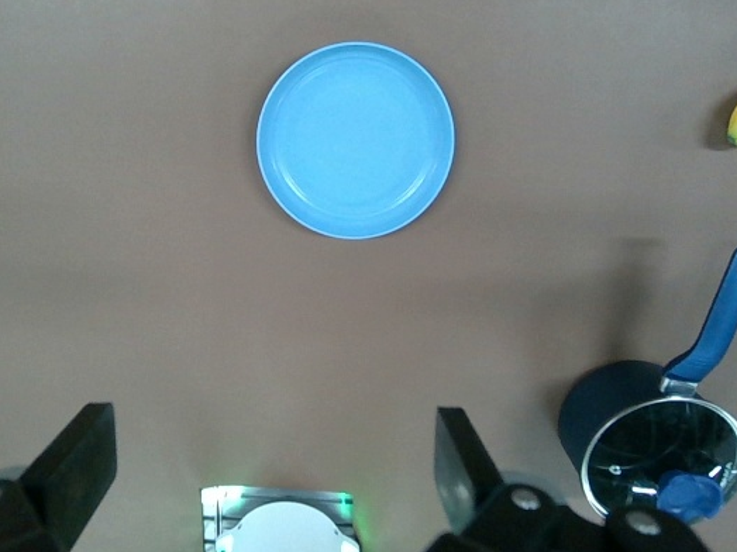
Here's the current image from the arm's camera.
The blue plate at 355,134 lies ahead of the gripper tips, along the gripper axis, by 40.6 centimetres.
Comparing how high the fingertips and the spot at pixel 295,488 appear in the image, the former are higher.
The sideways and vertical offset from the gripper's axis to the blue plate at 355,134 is 5.5 centimetres to the right and 10.2 centimetres up.
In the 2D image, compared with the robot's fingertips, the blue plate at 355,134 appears higher.
